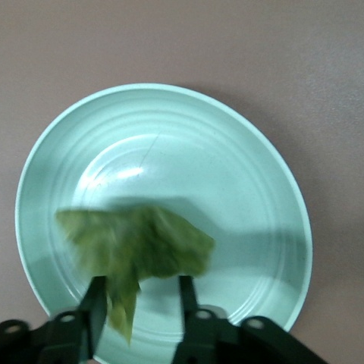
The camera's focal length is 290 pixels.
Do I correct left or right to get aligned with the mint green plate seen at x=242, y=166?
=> The side of the gripper that the mint green plate seen at x=242, y=166 is on is the right.
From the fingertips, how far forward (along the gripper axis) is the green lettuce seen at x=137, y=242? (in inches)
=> Looking down the gripper's axis, the fingertips are behind the green lettuce seen at x=137, y=242 by 0.7 in.
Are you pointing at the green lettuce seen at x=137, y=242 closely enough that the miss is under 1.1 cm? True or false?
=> false
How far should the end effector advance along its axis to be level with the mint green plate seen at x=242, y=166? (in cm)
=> Along the tool axis, the mint green plate seen at x=242, y=166 sits beyond the tool tip by 1.6 cm.
